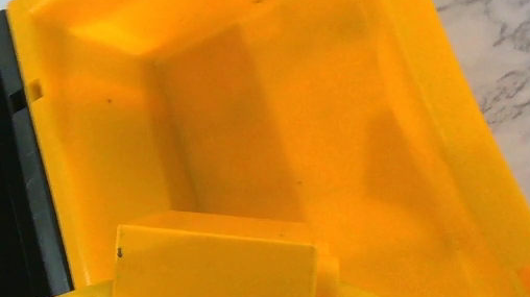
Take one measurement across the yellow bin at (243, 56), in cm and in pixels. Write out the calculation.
Physical span ~ 12.6 cm
Edges: (37, 131), (488, 131)
Apparent span = 488 - 37 = 451 px
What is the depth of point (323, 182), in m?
0.171
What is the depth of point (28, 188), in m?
0.137
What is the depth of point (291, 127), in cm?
17.7
